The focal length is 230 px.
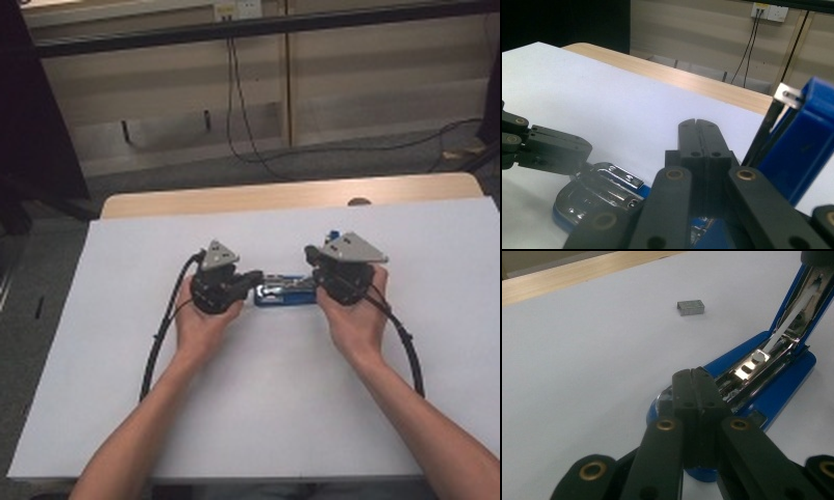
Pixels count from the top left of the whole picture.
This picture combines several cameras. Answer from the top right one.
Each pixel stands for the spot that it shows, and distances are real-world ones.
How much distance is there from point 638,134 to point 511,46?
2.406 ft

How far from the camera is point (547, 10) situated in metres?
0.786

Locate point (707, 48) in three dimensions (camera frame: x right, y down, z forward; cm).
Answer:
(24.0, -46.9, 137.6)

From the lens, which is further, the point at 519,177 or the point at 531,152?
the point at 519,177

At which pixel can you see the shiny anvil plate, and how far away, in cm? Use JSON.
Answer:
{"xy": [604, 189], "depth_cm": 15.8}

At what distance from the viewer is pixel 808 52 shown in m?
1.159

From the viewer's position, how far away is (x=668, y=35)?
1.452 m

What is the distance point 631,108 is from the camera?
284 mm

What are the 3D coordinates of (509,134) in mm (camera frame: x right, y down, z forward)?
(-90, 6, 131)

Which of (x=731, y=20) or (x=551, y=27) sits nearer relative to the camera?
(x=551, y=27)

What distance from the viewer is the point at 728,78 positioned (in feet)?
4.643

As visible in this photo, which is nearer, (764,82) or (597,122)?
(597,122)

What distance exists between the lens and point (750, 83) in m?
1.389

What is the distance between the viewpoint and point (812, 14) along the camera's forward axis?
1.068 metres

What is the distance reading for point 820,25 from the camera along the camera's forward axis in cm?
107.7

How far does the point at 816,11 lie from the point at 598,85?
1150mm

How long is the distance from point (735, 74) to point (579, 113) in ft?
4.114

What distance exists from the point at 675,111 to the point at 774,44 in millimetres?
1173
